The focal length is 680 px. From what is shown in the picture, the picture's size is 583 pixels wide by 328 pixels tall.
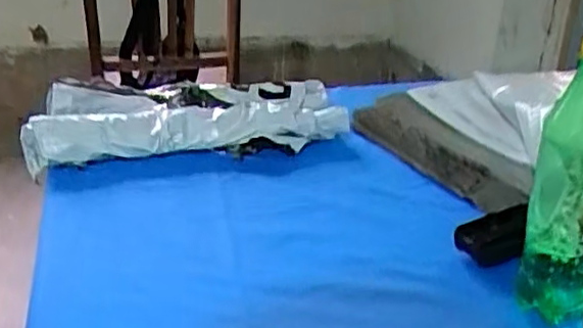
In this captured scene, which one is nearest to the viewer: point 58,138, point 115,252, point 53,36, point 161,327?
point 161,327

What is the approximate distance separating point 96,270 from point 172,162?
0.771 ft

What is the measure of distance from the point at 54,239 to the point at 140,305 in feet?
0.473

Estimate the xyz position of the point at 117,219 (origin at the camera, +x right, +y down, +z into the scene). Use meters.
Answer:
(-0.176, 0.056, 0.698)

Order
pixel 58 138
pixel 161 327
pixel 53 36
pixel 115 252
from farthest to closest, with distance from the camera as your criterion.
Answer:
1. pixel 53 36
2. pixel 58 138
3. pixel 115 252
4. pixel 161 327

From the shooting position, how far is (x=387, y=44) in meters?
2.515

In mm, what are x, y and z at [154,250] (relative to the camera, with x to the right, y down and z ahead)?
(-131, 83, 657)

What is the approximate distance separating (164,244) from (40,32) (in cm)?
205.6

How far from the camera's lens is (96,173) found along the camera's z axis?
2.637 feet

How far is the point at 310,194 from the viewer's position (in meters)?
0.754

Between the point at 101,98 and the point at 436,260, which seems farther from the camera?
the point at 101,98

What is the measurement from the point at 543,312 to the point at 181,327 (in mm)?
299

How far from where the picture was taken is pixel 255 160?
829mm

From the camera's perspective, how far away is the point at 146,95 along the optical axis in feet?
2.914

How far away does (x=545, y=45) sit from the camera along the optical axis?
2011mm

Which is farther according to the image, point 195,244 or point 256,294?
point 195,244

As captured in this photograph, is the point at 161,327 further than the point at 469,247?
No

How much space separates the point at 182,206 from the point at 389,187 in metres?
0.233

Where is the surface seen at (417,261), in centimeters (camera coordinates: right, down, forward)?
(12.0, 9.3, 64.9)

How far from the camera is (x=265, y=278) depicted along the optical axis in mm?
617

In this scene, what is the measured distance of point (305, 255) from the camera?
2.167ft

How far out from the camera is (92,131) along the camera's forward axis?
818mm

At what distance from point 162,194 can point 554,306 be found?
42.3 cm
